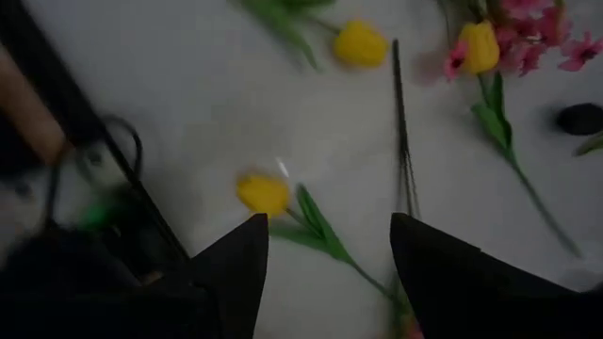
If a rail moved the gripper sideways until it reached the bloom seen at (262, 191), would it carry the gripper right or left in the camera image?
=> left
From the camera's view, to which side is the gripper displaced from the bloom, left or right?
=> right
